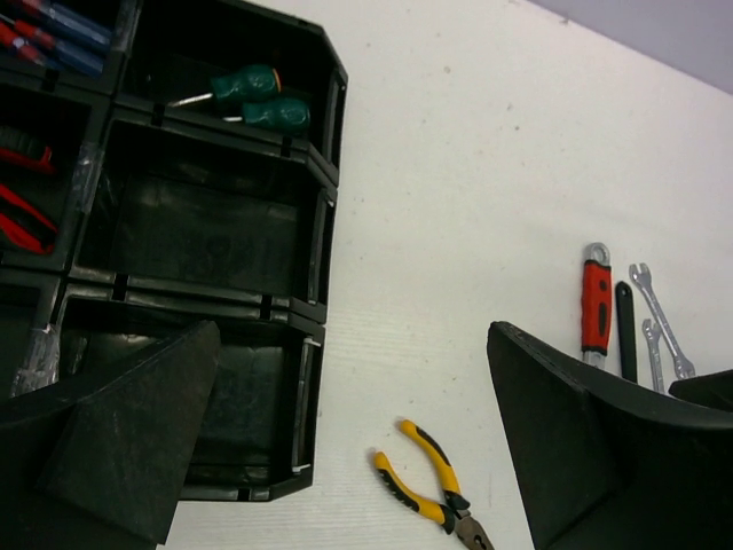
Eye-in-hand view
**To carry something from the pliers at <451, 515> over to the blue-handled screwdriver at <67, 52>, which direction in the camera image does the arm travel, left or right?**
left

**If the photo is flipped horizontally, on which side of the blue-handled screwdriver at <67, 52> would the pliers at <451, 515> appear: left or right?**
left

